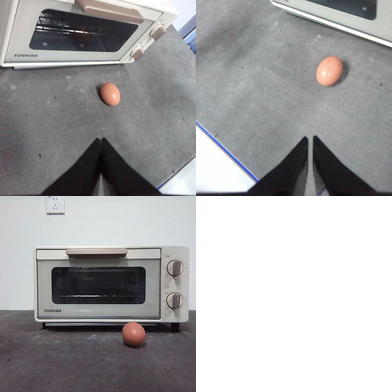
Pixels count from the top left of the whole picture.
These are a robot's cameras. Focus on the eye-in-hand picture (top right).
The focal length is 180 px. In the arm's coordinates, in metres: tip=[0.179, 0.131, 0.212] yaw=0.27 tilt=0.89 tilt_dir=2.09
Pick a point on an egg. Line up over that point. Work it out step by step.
Egg: at (329, 70)
Where the gripper would land: (345, 171)
Offset right in the picture: about -0.008 m
Offset up in the picture: about 0.160 m
Picture right, in the arm's axes = (cos(yaw), sin(yaw)) = (cos(0.27), sin(0.27)) = (0.964, 0.267)
Picture up, in the arm's axes = (-sin(yaw), cos(yaw)) = (-0.267, 0.964)
Move = offset right * picture right + offset up * picture up = -0.008 * (0.964, 0.267) + 0.160 * (-0.267, 0.964) = (-0.050, 0.152) m
Goal = tip + move = (0.179, 0.131) + (-0.050, 0.152) = (0.129, 0.283) m
Distance to move = sqrt((-0.050)^2 + 0.152^2) = 0.160 m
Lined up already (within 0.02 m)? 0.160 >= 0.02, so no
